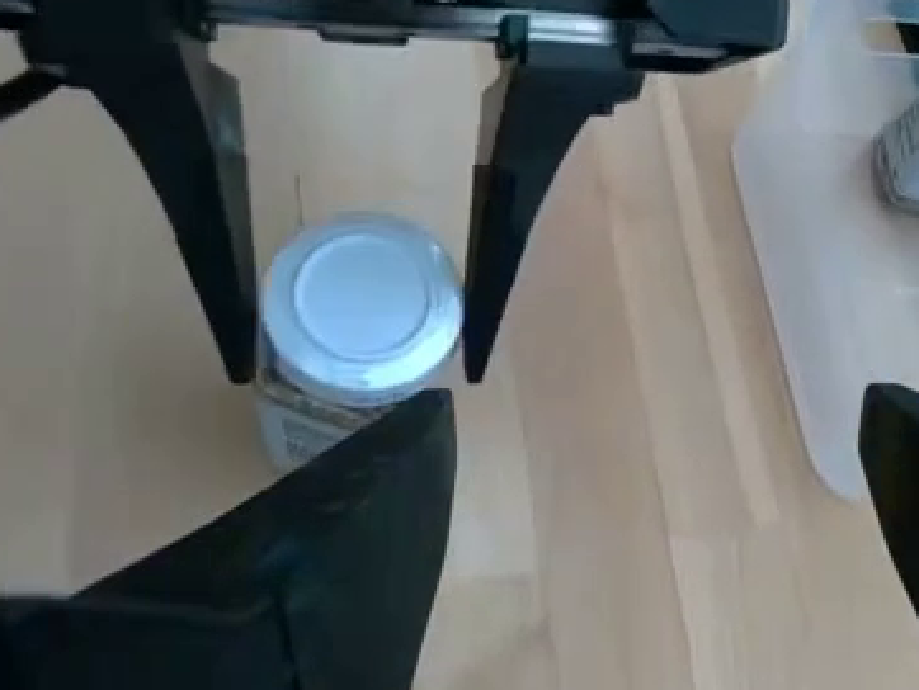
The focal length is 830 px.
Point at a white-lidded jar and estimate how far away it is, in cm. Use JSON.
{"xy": [359, 295], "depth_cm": 18.2}
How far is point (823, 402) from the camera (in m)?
0.332
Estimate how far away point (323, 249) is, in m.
0.185
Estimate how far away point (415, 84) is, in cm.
34.3
